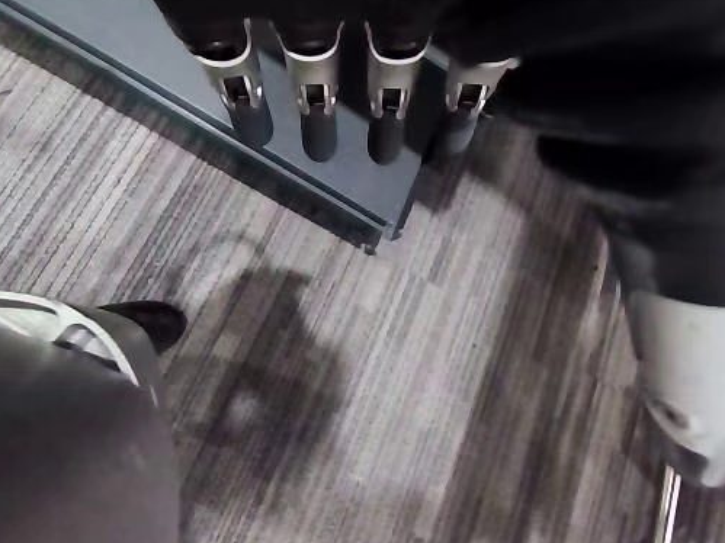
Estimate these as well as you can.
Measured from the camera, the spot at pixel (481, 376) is 0.641 meters away.
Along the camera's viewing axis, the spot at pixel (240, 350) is 0.533 meters out.
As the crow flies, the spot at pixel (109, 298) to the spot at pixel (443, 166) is 0.471 meters.
